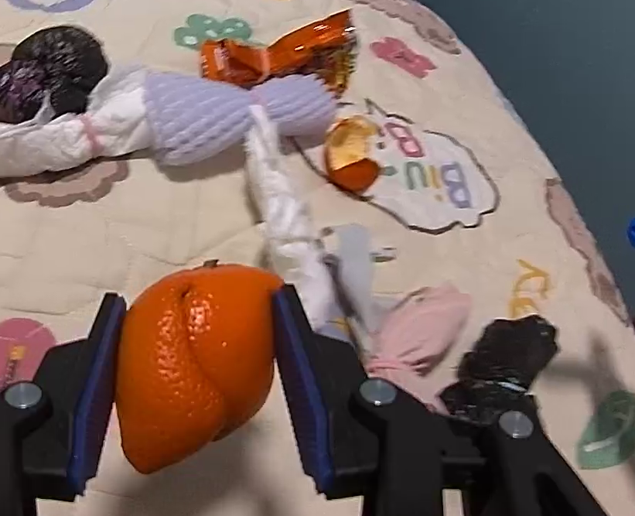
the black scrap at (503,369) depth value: 248 mm
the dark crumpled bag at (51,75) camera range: 247 mm
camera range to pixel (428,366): 256 mm
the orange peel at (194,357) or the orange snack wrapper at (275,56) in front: The orange peel
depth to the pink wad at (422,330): 264 mm
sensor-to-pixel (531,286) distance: 355 mm
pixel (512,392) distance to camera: 234 mm
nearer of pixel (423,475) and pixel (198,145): Pixel (423,475)
